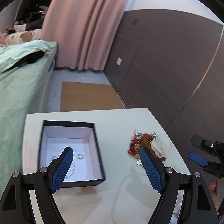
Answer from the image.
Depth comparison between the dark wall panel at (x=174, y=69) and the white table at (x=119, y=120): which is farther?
dark wall panel
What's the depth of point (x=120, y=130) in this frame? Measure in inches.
11.7
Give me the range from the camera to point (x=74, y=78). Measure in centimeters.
132.4
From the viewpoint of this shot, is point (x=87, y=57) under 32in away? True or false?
False
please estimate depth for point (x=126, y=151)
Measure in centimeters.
25.4
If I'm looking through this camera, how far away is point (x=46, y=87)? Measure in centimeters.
64.0
